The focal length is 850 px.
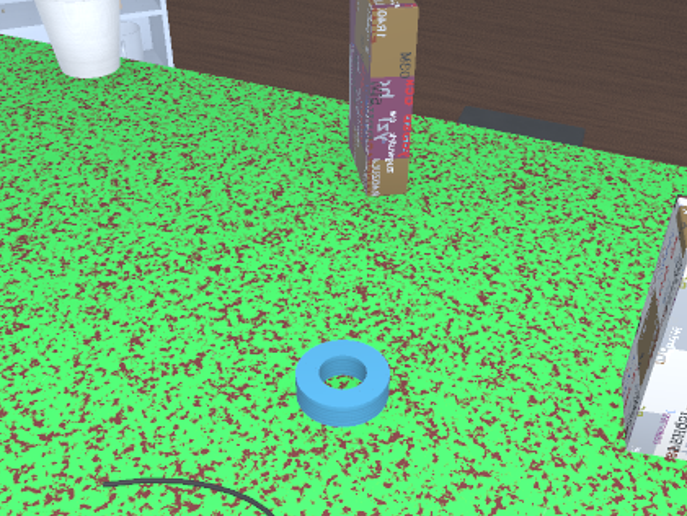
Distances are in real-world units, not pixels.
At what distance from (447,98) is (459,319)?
7.725 ft

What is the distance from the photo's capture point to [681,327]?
1.536 ft

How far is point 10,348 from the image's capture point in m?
0.61

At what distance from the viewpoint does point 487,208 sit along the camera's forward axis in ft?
2.49

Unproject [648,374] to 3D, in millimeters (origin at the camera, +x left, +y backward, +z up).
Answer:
(-185, -500, -71)

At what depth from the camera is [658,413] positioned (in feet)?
1.68

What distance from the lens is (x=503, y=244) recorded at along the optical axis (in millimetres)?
716

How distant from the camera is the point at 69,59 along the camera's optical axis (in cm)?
93.2

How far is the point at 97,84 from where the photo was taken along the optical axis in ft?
3.07

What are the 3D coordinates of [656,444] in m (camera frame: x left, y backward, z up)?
(-0.201, -0.527, -0.120)

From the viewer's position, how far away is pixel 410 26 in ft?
2.22

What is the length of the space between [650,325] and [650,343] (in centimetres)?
1.3

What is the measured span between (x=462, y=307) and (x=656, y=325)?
0.593 feet

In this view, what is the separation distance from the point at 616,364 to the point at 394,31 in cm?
31.1

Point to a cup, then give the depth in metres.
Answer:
(82, 22), 0.900 metres

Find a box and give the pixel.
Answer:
[381, 79]
